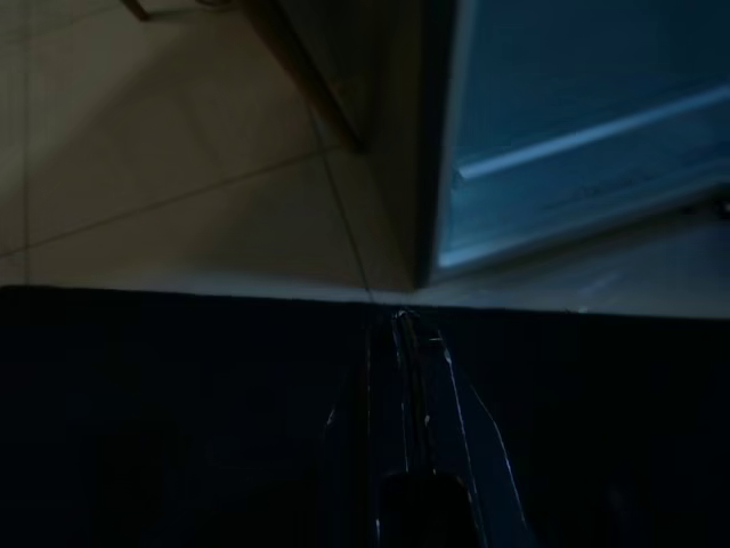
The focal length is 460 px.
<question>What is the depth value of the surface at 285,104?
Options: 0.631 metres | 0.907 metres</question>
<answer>0.907 metres</answer>
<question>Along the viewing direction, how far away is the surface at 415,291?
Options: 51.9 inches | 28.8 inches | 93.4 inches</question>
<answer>28.8 inches</answer>
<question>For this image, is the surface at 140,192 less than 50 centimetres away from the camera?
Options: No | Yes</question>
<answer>No</answer>
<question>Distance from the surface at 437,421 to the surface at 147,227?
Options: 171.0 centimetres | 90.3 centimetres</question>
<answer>90.3 centimetres</answer>
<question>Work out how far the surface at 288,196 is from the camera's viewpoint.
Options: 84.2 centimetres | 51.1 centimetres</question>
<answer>84.2 centimetres</answer>
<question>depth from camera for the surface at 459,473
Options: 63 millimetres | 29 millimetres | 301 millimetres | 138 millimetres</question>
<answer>63 millimetres</answer>
